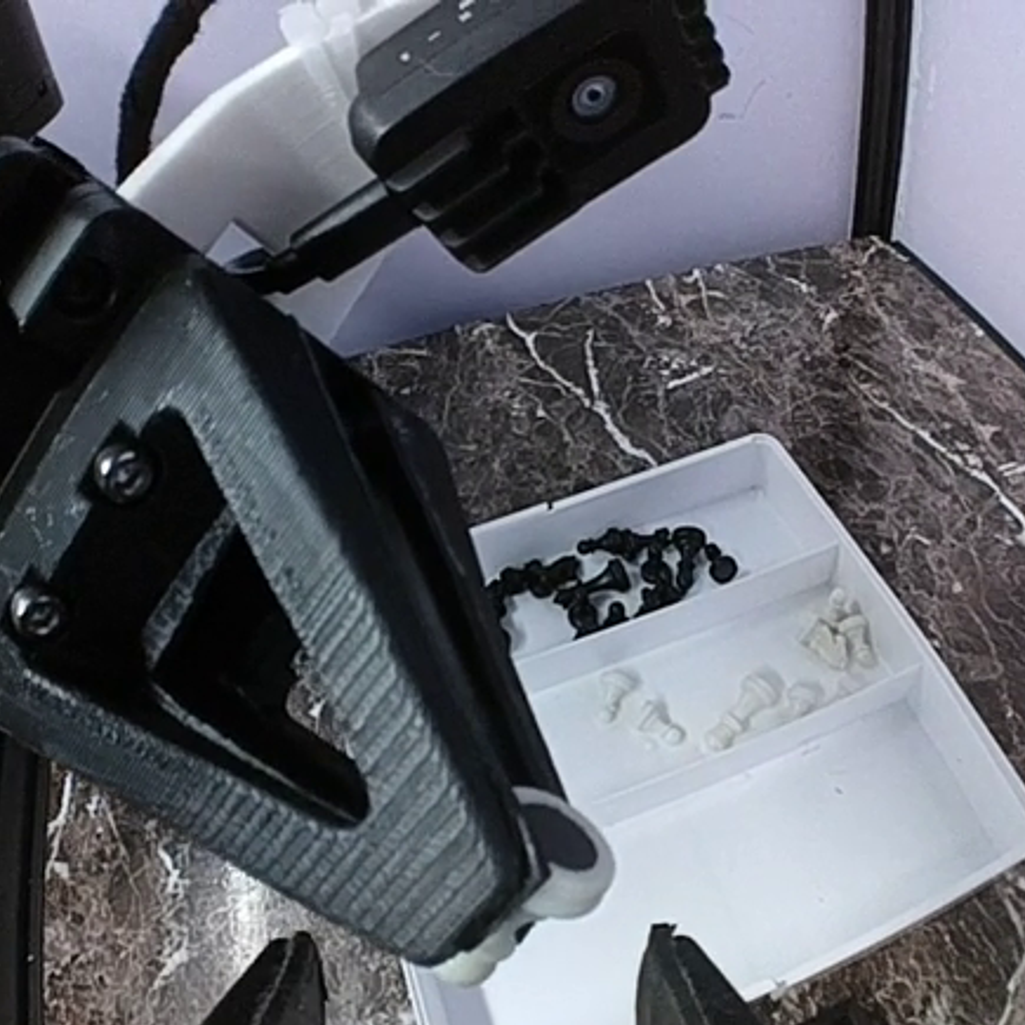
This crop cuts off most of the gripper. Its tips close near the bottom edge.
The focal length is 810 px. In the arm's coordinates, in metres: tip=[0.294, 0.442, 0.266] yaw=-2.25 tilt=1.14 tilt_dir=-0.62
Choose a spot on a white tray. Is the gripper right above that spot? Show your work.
White tray: at (811, 842)
Going straight down, the gripper lands at: (481, 976)
Error right in the picture ≈ 0.115 m
Error up in the picture ≈ 0.094 m
Picture right, in the arm's axes = (cos(yaw), sin(yaw)) = (cos(-2.25), sin(-2.25)) = (-0.628, -0.778)
Picture up, in the arm's axes = (-sin(yaw), cos(yaw)) = (0.778, -0.628)
Move = error right × picture right + error up × picture up = 0.115 × (-0.628, -0.778) + 0.094 × (0.778, -0.628) = (0.001, -0.149) m
New position = tip + move = (0.294, 0.442) + (0.001, -0.149) = (0.295, 0.293) m
Length of the move = √(0.001² + (-0.149)²) = 0.149 m
Lined up (within 0.02 m)? 0.149 ≥ 0.02, so no
